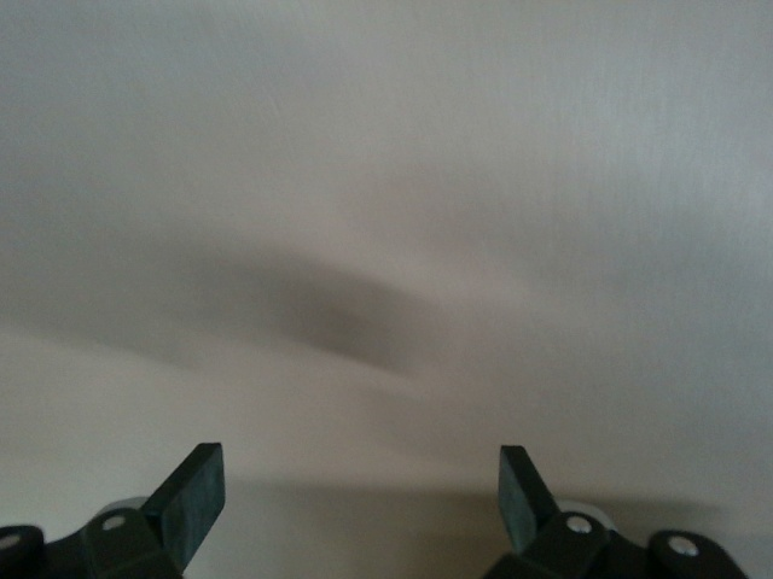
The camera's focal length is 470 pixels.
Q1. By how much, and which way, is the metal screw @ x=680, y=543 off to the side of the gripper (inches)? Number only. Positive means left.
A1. -2.8

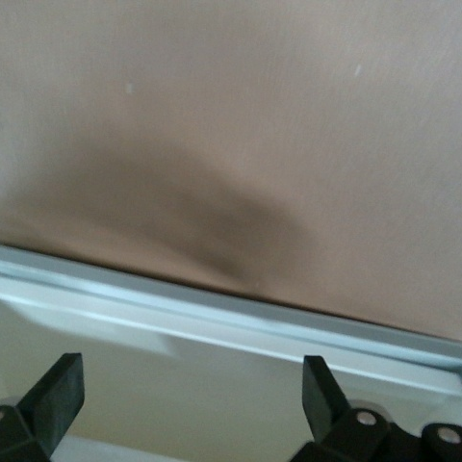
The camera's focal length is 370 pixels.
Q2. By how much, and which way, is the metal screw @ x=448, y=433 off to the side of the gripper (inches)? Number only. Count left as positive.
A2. -2.8

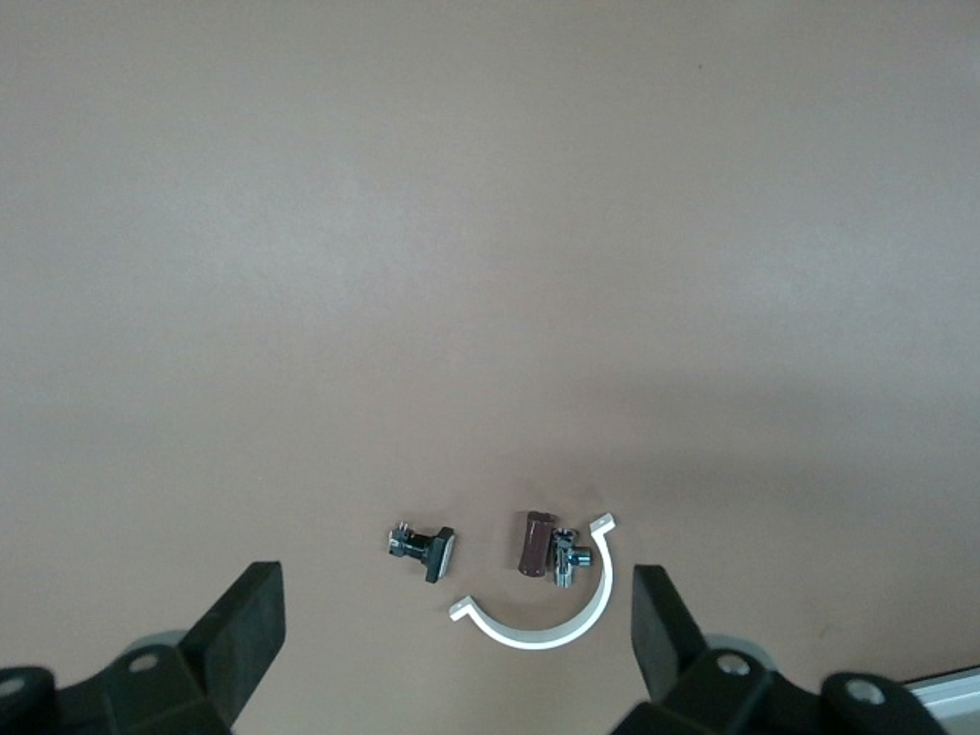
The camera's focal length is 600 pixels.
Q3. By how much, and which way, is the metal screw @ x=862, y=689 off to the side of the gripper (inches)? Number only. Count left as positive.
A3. -2.8

